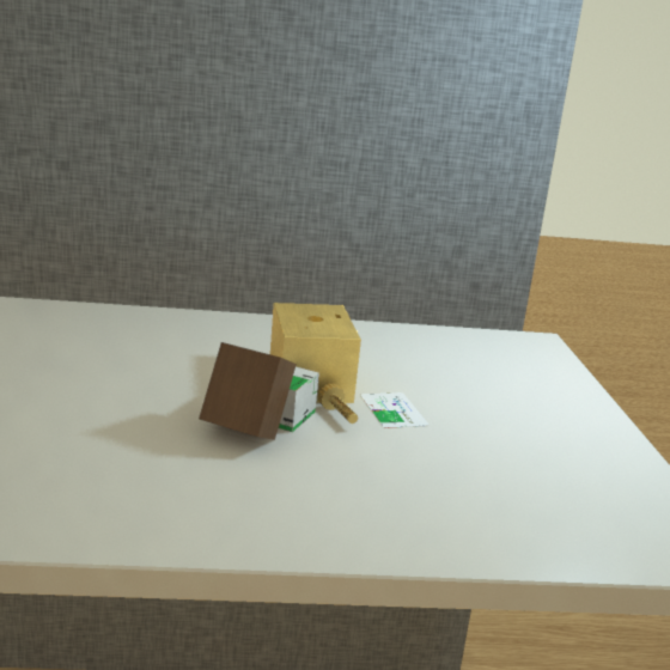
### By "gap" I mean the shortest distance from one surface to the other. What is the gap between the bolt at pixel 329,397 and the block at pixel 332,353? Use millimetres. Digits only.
5

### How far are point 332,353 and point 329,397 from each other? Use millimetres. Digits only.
49

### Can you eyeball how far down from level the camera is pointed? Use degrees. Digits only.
21

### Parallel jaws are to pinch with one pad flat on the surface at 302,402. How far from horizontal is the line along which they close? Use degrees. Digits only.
0

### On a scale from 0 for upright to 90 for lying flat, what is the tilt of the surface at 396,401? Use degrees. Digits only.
90

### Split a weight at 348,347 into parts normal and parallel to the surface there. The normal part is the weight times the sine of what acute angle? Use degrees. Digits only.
0

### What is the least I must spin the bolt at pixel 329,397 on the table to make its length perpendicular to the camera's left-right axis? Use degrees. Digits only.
27

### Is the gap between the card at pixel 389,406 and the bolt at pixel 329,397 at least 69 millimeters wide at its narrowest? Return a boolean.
False

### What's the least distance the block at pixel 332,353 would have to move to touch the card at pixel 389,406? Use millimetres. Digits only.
12

